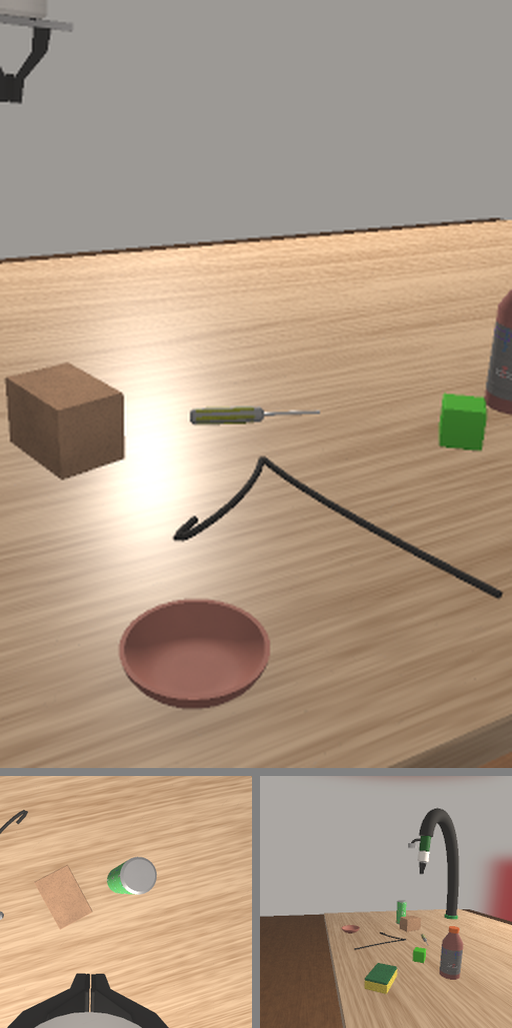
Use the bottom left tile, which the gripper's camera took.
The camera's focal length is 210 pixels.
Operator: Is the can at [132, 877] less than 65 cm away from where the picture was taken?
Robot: yes
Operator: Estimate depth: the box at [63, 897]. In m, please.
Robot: 0.338 m
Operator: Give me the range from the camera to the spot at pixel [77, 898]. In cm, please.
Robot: 34.5 cm
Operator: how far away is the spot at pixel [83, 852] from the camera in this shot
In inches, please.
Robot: 15.9 in
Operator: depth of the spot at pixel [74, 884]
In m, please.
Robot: 0.342 m
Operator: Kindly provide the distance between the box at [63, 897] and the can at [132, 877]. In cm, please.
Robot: 12.6 cm
